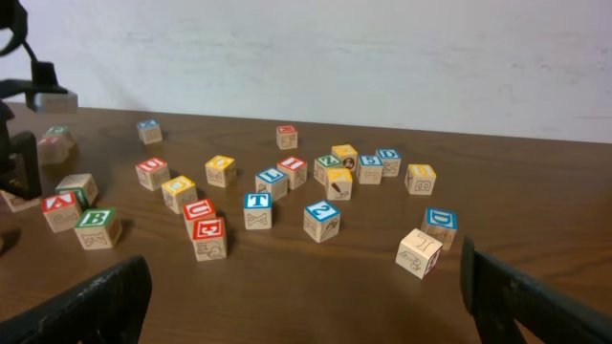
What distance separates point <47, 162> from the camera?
It's 46.3 cm away.
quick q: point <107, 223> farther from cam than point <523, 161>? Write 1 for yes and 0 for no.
0
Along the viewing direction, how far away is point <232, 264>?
Roughly 31.2 cm.
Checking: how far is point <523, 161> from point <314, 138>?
roughly 35.1 cm
